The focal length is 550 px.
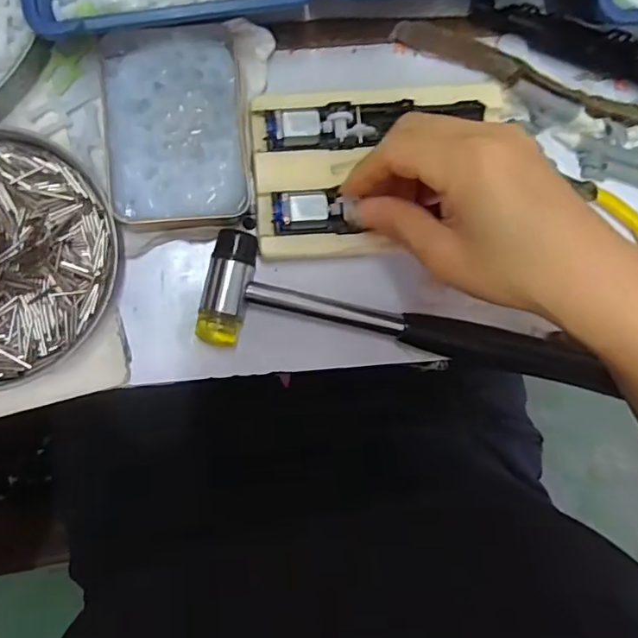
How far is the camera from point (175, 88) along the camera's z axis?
0.290m

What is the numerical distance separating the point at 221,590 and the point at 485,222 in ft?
1.026

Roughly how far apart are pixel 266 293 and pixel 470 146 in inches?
4.87

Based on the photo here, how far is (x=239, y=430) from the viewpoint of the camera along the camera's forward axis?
42.4 centimetres

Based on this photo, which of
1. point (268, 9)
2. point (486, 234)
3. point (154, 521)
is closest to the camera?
point (486, 234)

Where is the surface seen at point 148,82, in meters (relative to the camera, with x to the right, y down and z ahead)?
(-0.096, -0.133, 0.284)

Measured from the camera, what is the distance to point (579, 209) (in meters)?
0.244

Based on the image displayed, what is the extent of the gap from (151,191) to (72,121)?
6.7 centimetres

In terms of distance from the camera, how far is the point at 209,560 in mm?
400

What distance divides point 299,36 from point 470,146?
140 millimetres

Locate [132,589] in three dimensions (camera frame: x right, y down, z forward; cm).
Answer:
(-12.4, 17.2, 36.4)

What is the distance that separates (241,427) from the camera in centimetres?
42.5

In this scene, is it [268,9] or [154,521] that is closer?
[268,9]

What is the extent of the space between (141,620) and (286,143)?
309 mm

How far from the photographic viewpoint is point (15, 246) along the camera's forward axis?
0.275 m

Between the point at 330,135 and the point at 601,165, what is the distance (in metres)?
0.159

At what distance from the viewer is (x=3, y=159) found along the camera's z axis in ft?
0.869

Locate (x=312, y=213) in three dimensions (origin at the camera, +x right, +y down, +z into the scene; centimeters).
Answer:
(-0.5, -5.6, 28.2)

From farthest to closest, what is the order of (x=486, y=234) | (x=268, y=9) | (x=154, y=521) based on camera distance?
(x=154, y=521) > (x=268, y=9) > (x=486, y=234)

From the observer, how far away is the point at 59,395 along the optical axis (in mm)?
286

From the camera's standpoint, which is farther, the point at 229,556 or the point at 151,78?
the point at 229,556

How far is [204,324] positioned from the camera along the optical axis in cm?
28.7
